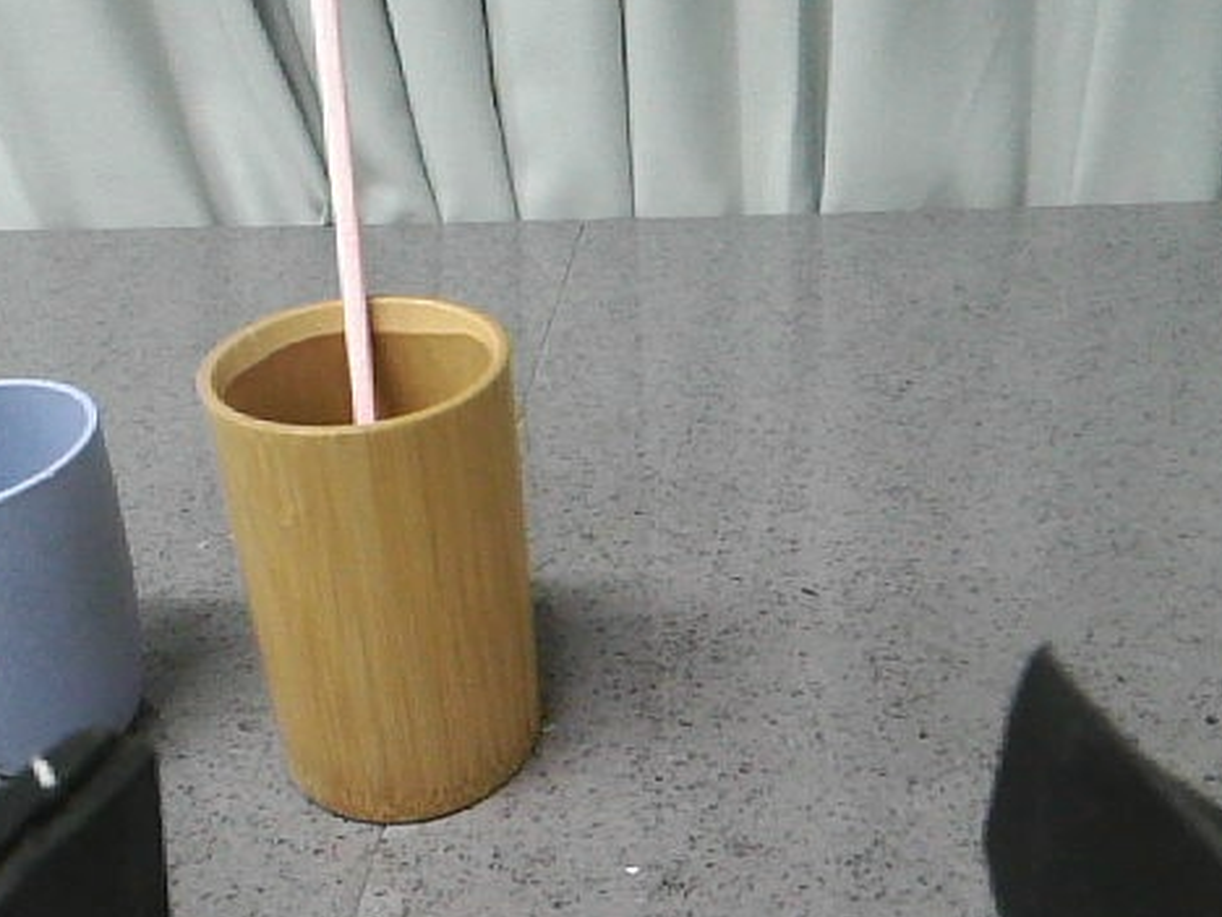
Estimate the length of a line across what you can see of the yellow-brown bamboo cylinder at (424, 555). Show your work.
Physical size ~ 7.7 cm
Endpoints: (244, 574), (527, 545)
Size in pixels = sqrt((527 - 244)**2 + (574 - 545)**2) = 284 px
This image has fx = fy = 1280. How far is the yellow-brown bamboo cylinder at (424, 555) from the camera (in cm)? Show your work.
Distance = focal length * physical size / size in pixels = 1280 * 7.7 / 284 = 34.7 cm
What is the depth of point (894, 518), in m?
0.482
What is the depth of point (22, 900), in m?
0.091
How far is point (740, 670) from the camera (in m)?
0.417
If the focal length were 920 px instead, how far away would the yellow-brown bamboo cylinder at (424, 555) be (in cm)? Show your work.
Distance = focal length * physical size / size in pixels = 920 * 7.7 / 284 = 24.9 cm
